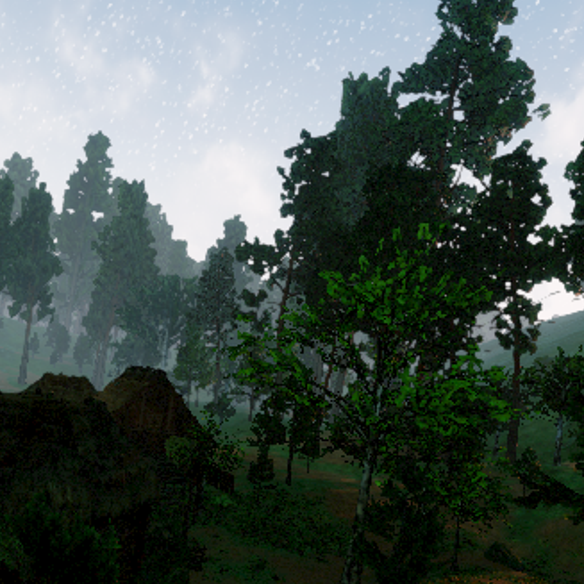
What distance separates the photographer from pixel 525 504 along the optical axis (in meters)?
25.5

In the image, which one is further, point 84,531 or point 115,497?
point 115,497

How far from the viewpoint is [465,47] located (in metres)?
78.8

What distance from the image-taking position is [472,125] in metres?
82.1

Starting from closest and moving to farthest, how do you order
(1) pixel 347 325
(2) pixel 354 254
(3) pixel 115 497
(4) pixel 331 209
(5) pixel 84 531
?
(5) pixel 84 531 < (3) pixel 115 497 < (1) pixel 347 325 < (2) pixel 354 254 < (4) pixel 331 209

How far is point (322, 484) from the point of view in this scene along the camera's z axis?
40.9 meters

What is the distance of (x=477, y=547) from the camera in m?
30.4

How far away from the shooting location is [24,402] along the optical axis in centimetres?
1679

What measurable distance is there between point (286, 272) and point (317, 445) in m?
33.6

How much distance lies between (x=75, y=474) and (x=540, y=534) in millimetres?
29219

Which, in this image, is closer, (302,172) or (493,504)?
(493,504)

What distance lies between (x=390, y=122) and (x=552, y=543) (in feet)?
166

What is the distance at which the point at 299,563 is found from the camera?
2419 cm

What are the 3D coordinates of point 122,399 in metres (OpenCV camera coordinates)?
(-12.32, 7.79, 39.43)

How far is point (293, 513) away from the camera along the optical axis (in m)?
32.8

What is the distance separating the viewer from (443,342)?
26633 mm

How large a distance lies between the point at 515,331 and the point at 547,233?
866cm

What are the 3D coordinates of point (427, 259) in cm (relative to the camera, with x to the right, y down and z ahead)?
(1280, -256, 5913)

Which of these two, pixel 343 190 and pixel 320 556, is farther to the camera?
pixel 343 190

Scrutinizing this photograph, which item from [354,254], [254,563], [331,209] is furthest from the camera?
[331,209]

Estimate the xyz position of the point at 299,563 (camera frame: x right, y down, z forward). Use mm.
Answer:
(330, 12193, 24189)

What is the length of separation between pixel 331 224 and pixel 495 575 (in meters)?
49.4

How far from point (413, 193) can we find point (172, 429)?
3615cm
